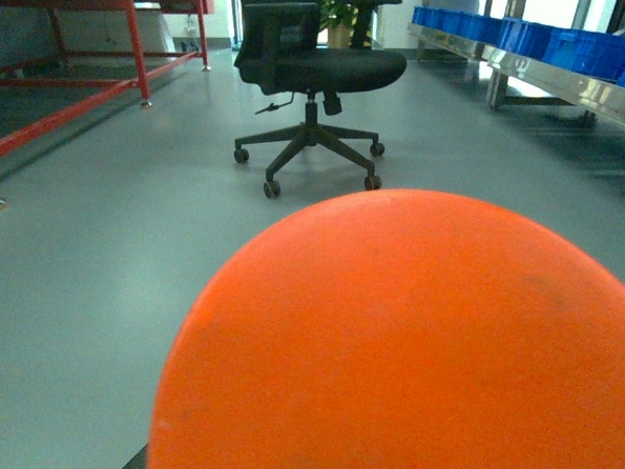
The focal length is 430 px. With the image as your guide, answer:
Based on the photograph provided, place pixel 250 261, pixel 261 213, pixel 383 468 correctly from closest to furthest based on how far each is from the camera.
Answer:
pixel 383 468, pixel 250 261, pixel 261 213

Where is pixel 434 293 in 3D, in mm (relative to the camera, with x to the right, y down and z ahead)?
(23, 11, 78)

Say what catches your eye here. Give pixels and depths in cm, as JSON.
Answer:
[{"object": "capacitor", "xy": [410, 346], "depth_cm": 7.3}]

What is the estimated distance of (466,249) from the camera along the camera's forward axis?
8.5cm

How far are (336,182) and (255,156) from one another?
1.456ft

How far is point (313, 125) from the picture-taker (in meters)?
1.68

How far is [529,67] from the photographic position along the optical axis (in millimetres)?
1888

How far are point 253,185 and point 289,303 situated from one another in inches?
61.07

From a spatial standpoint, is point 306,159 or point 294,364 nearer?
point 294,364

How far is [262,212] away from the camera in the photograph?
141.4cm

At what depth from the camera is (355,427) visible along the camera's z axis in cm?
6.8

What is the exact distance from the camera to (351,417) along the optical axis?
0.07 m

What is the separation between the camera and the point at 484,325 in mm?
74

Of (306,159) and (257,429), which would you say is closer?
(257,429)

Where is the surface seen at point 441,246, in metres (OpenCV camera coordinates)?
(0.026, 0.002, 0.085)

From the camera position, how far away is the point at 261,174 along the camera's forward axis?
1709mm

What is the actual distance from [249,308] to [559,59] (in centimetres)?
207.0

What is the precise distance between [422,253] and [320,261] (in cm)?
2.1
